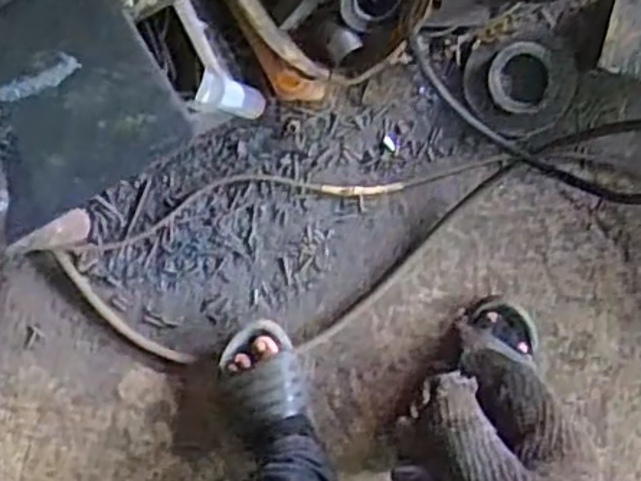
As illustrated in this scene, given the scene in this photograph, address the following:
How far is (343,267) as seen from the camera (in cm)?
109.8

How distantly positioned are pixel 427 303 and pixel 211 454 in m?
0.355

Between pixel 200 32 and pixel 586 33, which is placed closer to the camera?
pixel 200 32

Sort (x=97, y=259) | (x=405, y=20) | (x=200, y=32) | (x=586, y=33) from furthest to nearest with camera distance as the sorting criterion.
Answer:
1. (x=97, y=259)
2. (x=586, y=33)
3. (x=405, y=20)
4. (x=200, y=32)

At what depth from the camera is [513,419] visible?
372 millimetres

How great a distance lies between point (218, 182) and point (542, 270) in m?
0.430

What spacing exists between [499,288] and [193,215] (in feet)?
1.330

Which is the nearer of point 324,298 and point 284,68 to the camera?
point 284,68

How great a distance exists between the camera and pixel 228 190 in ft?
3.595

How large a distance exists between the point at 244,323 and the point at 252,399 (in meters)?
0.100

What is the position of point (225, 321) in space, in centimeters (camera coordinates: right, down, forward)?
(-12.5, 10.7, 112.2)

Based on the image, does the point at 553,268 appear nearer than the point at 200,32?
No

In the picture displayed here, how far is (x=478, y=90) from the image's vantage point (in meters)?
1.019

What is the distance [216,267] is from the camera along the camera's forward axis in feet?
3.648

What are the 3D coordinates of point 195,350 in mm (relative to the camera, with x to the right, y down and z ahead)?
(-166, 146, 1131)

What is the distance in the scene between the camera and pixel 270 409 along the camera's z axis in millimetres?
1070

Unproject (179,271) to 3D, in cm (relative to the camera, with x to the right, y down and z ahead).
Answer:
(-18.5, 4.1, 112.0)

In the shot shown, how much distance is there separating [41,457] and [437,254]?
0.603 meters

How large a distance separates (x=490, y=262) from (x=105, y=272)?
0.501m

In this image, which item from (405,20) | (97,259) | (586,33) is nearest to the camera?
(405,20)

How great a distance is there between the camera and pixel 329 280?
1.101 metres

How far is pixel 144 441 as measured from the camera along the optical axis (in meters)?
1.150

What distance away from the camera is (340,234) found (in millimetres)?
1093
